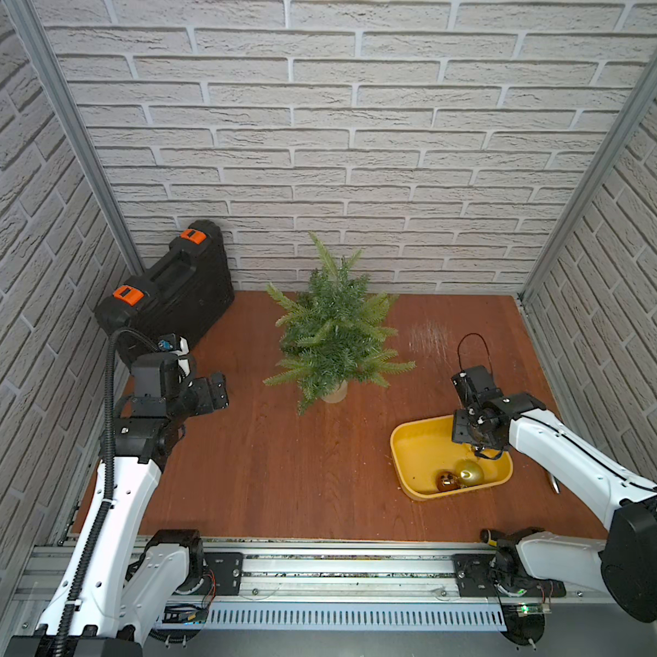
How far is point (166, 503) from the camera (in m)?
0.841
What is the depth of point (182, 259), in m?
0.933
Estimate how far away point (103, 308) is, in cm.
82.7
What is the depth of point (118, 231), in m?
1.062
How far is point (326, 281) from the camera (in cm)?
73.8
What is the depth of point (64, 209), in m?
0.856
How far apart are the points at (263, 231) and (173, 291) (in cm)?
32.4
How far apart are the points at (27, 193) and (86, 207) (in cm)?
20.5
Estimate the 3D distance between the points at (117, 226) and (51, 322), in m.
0.347
